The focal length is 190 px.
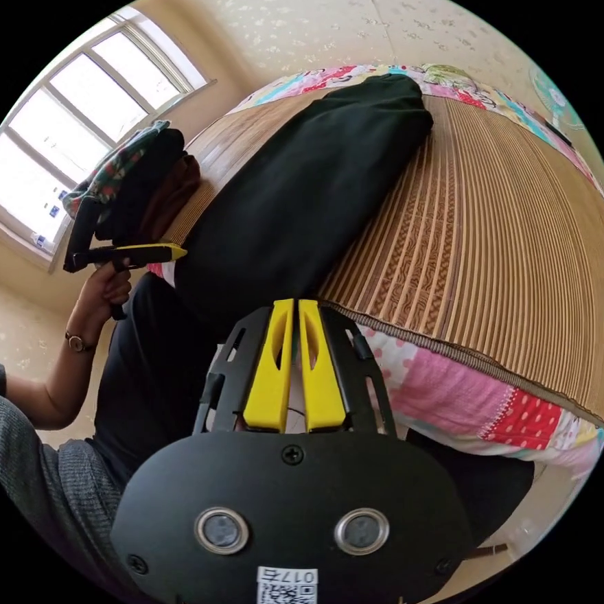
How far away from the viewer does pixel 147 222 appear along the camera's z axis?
375 mm

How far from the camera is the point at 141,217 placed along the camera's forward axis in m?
0.35

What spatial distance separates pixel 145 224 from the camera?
1.220 feet

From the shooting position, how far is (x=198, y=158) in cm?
56.7

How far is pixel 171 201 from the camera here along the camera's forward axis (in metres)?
0.40

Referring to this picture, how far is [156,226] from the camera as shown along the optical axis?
0.40 meters

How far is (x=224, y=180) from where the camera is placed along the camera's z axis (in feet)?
1.29

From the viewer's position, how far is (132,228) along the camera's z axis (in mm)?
349

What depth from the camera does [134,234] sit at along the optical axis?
36.0 cm
